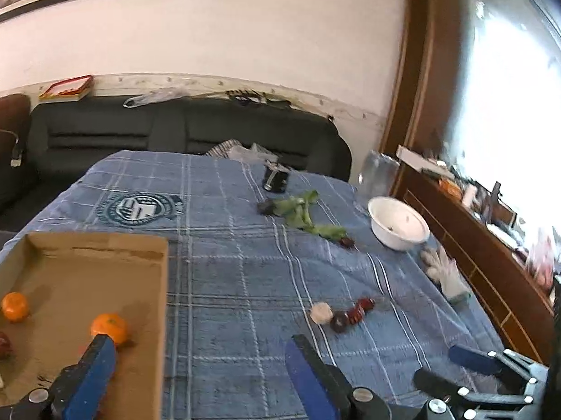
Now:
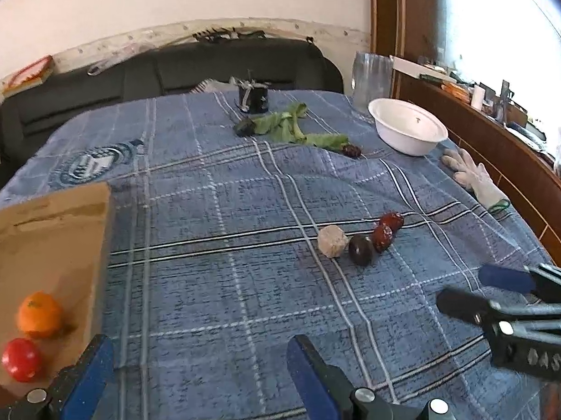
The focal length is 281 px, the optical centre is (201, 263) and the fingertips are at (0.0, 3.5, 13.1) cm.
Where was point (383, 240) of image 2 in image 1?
[356, 317]
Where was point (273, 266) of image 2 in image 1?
[278, 324]
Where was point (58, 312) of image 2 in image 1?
[126, 332]
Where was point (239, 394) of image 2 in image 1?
[252, 402]
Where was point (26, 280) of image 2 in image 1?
[86, 298]
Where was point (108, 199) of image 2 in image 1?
[166, 251]
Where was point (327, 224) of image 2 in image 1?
[319, 300]
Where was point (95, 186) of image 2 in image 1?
[155, 237]
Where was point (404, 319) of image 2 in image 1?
[362, 371]
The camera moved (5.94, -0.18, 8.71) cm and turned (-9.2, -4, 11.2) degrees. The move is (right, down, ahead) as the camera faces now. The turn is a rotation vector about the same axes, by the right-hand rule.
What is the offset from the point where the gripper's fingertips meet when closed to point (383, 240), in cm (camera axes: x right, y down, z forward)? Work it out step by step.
Same point in image 1: (356, 317)
Lens distortion: too large to triangulate
Estimated depth ≈ 20.6 cm
Right of the camera ≈ 15.8 cm
Down from the camera ≈ -1.9 cm
From the fingertips = (right, down, depth) − fingertips = (15.8, -1.9, 20.6) − (0.0, 3.5, 13.1) = (15.8, -5.4, 7.5) cm
Between the fingers? no
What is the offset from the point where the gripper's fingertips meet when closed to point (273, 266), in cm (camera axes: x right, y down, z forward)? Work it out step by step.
Same point in image 1: (278, 324)
Lens distortion: too large to triangulate
Estimated depth ≈ 21.6 cm
Right of the camera ≈ 5.7 cm
Down from the camera ≈ 0.3 cm
From the fingertips = (right, down, depth) − fingertips = (5.7, 0.3, 21.6) − (0.0, 3.5, 13.1) = (5.7, -3.2, 8.5) cm
Between the fingers? no
